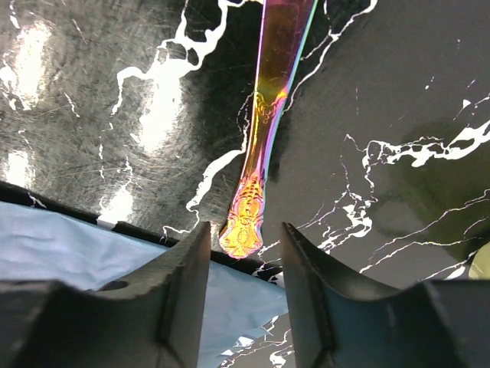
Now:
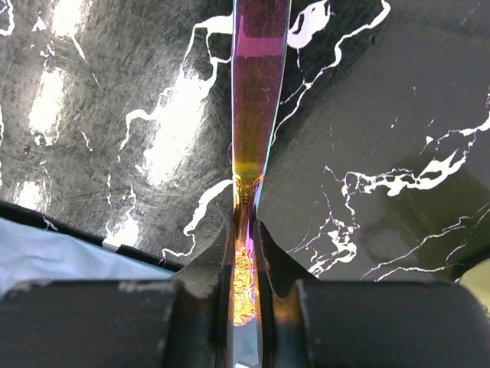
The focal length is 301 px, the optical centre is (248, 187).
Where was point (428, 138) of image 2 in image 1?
[465, 101]
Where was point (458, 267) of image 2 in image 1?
[475, 241]
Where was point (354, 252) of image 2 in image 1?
[369, 227]
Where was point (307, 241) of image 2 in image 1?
[320, 216]
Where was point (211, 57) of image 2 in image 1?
[219, 0]
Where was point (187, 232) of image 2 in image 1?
[190, 208]
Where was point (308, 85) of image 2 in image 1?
[334, 36]
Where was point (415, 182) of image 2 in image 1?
[443, 151]
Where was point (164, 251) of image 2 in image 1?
[165, 228]
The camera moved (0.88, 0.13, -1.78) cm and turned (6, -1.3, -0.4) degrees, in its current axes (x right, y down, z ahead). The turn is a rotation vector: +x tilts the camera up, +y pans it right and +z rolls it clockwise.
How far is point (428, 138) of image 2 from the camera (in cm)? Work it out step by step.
In image 1: (465, 101)
Lens distortion: small
With the camera's turn undone = (465, 101) rotated by (-6, 1.3, 0.4) degrees = (471, 135)
Parallax in x = 471 - 428 = 43 px
Pixels from centre = 471 - 248 = 223 px
Depth = (focal length * move right - pixels from centre * move ahead) / parallax = (301 * 0.88 - 223 * (-1.78)) / 43 = (264.88 - (-396.94)) / 43 = 661.82 / 43 = 15.4 cm
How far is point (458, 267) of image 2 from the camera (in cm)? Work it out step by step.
In image 1: (475, 241)
Lens distortion: small
With the camera's turn undone = (475, 241) rotated by (-6, 1.3, 0.4) degrees = (491, 277)
Parallax in x = 491 - 458 = 33 px
Pixels from centre = 491 - 248 = 243 px
Depth = (focal length * move right - pixels from centre * move ahead) / parallax = (301 * 0.88 - 243 * (-1.78)) / 33 = (264.88 - (-432.54)) / 33 = 697.42 / 33 = 21.1 cm
